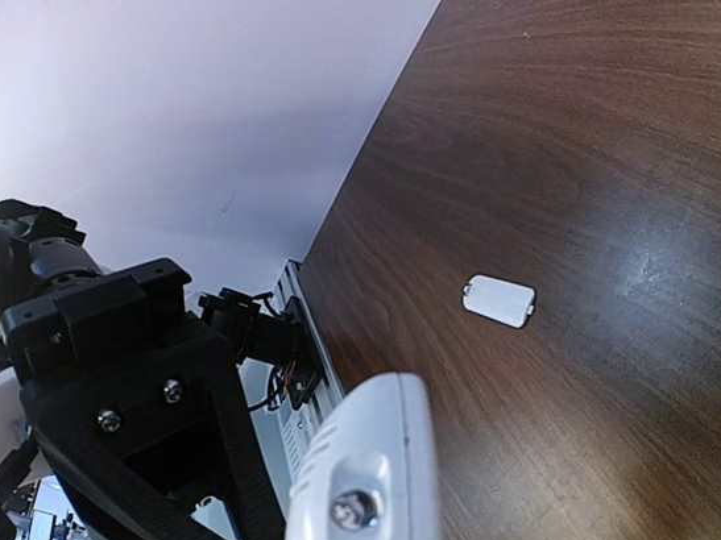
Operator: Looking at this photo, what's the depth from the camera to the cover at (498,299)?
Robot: Roughly 0.301 metres.
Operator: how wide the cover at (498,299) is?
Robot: Approximately 0.030 metres.
